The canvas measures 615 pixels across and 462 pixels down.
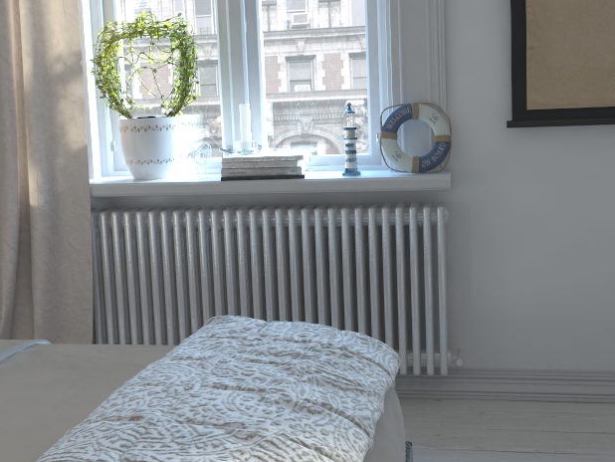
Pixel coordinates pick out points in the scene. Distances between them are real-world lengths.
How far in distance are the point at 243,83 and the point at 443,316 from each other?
1.04m

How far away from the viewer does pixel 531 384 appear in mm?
2917

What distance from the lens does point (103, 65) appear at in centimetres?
298

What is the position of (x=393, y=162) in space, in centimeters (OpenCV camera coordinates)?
(27, -22, 280)

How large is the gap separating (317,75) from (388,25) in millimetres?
321

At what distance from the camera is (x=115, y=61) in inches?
123

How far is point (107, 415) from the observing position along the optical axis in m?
1.18

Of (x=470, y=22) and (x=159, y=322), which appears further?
(x=159, y=322)

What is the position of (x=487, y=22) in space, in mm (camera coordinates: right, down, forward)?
(570, -662, 2786)

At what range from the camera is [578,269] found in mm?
2860

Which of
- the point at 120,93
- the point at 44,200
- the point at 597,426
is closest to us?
the point at 597,426

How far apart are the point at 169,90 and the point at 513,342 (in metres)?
1.47

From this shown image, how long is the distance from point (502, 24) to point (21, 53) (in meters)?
1.57

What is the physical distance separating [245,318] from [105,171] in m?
1.65

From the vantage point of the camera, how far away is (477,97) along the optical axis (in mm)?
2828

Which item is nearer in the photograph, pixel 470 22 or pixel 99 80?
pixel 470 22

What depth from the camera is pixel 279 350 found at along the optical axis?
1481 mm

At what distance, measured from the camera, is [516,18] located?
2.73 m

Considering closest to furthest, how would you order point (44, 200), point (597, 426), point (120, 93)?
1. point (597, 426)
2. point (44, 200)
3. point (120, 93)

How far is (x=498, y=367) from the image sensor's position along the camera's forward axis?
2.96m

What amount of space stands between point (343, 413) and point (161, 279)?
184cm

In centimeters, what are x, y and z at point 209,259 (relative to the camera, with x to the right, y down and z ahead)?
(-33, 9, 296)

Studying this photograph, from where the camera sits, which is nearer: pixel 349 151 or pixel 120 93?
pixel 349 151
